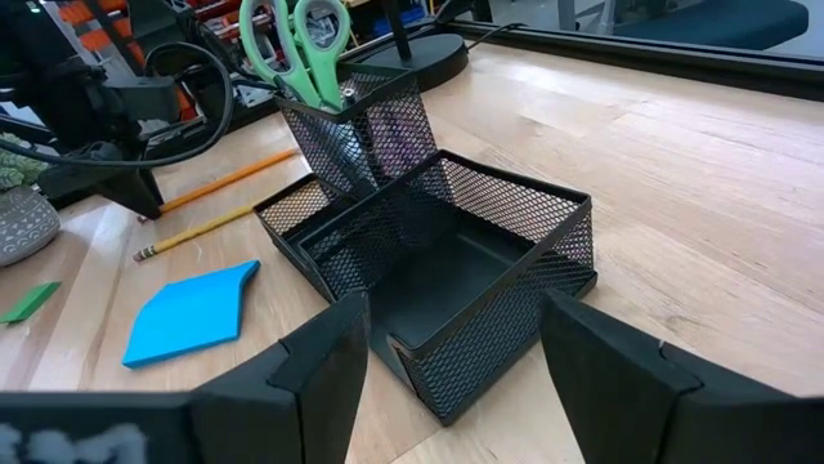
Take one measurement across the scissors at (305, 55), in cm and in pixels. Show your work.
True size ≈ 6.0 cm
Opposite edges: (247, 55), (339, 55)
Size in pixels = 339 - 247 = 92 px
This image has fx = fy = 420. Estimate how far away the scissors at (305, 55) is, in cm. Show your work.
Depth = focal length × true size / size in pixels = 420 × 6.0 / 92 = 27.4 cm
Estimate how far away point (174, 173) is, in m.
0.540
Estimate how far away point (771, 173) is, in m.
0.230
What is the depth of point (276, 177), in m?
0.430
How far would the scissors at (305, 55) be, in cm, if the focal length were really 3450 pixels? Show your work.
Depth = focal length × true size / size in pixels = 3450 × 6.0 / 92 = 225.0 cm
